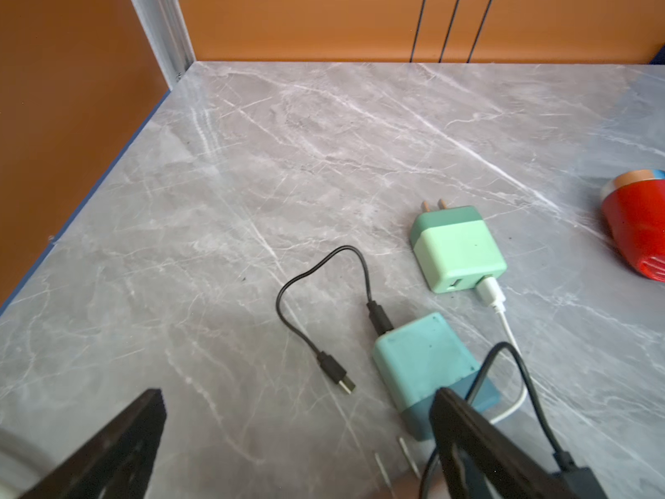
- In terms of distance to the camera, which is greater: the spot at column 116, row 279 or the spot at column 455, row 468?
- The spot at column 116, row 279.
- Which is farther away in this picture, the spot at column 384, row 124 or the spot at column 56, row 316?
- The spot at column 384, row 124.
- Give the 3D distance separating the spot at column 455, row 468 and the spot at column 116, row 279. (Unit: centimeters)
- ~22.4 cm.
